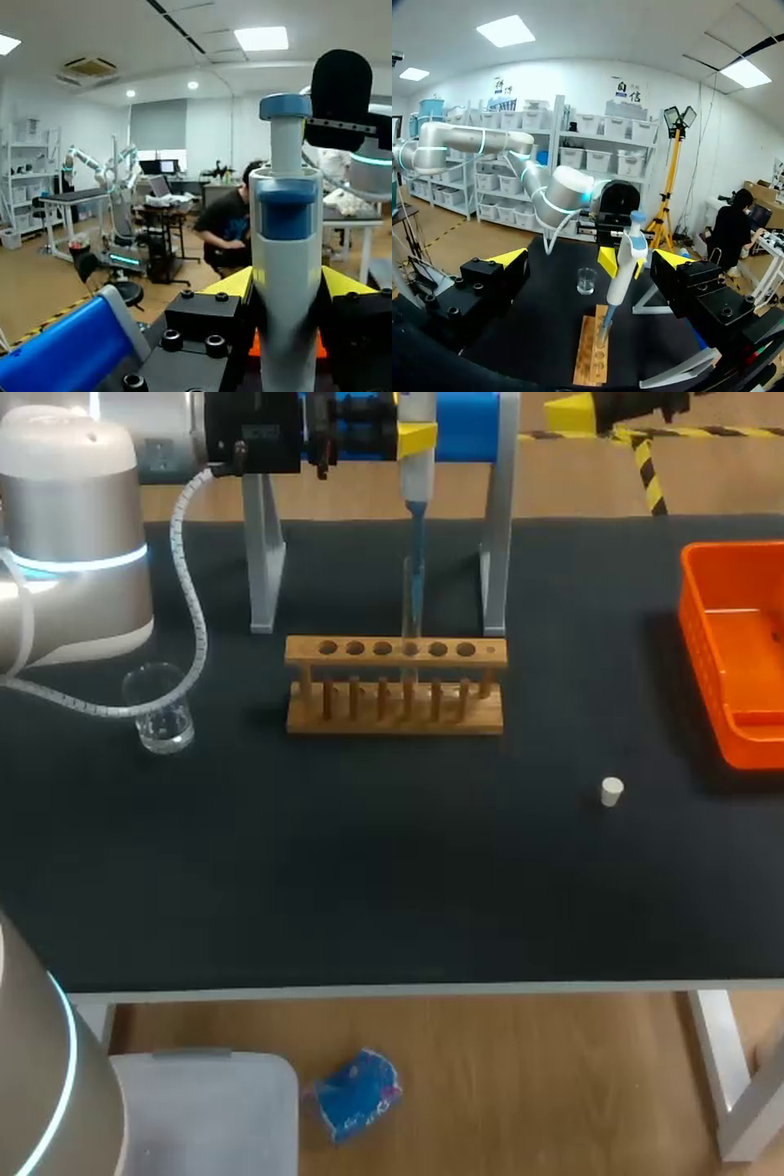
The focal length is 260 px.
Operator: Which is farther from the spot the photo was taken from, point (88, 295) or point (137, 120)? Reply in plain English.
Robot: In this photo, of point (88, 295) and point (137, 120), the more distant one is point (137, 120).
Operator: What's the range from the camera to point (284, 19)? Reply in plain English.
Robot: Relative to the camera, point (284, 19) sits at a depth of 2.17 m.
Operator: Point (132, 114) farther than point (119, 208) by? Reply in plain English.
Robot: The depth of point (132, 114) minus the depth of point (119, 208) comes out to 3.38 m.
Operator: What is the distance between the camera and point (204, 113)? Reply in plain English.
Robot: The estimated depth of point (204, 113) from the camera is 5.55 m.
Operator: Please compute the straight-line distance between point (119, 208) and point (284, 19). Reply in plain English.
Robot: The segment joining point (119, 208) and point (284, 19) has a length of 2.68 m.
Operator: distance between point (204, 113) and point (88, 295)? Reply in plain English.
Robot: Point (204, 113) and point (88, 295) are 4.45 m apart.
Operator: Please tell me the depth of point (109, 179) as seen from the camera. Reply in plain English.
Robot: The z-distance from the camera to point (109, 179) is 2.84 m.
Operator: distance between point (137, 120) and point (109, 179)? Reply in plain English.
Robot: Straight-line distance, point (137, 120) to point (109, 179): 3.75 m.
